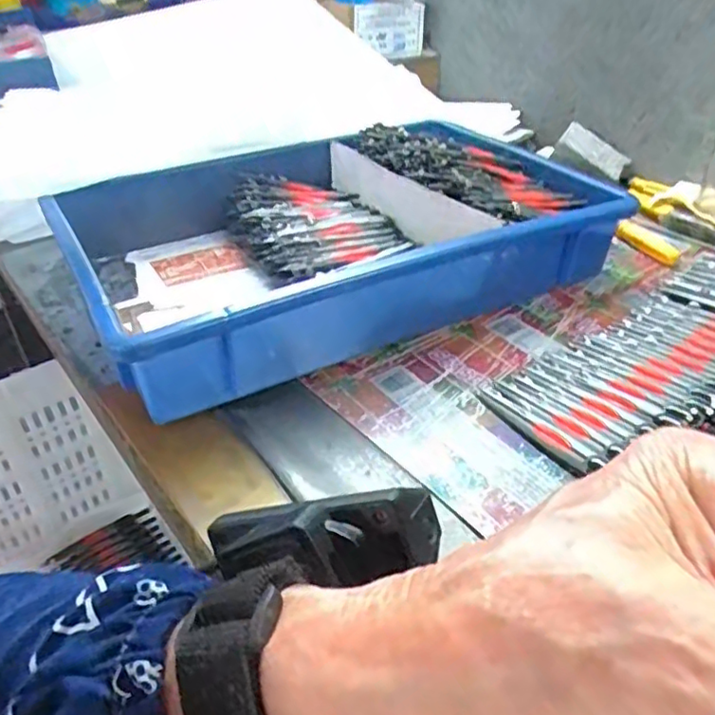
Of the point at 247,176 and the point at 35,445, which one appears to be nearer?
the point at 247,176

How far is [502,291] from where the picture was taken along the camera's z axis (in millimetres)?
489

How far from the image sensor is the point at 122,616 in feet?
0.520

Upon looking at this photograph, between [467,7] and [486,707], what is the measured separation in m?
0.862

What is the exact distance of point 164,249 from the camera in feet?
1.927

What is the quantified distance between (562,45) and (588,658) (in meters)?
0.758

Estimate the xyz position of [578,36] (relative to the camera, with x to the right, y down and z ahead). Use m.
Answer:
(0.246, -0.356, 0.691)

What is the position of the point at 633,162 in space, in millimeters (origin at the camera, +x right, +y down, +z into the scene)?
(312, -220, 702)

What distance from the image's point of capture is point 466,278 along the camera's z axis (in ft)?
1.496

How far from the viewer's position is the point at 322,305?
390mm

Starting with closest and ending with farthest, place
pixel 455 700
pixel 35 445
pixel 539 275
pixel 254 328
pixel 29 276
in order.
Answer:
pixel 455 700
pixel 254 328
pixel 539 275
pixel 29 276
pixel 35 445

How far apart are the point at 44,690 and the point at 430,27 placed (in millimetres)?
878

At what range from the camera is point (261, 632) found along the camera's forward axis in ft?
0.435

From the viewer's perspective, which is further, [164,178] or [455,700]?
[164,178]

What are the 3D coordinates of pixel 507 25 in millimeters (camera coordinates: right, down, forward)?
(184, -406, 760)

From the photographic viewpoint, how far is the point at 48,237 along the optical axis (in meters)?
0.586

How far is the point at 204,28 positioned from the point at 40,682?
765 millimetres

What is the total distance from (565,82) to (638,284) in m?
0.317

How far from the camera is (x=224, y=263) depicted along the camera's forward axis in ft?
1.849

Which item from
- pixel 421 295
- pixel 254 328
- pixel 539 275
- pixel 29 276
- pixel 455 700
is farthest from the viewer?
pixel 29 276

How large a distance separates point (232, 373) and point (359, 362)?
9.9 cm

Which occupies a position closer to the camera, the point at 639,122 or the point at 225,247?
the point at 225,247

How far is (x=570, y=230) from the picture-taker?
47.3 centimetres
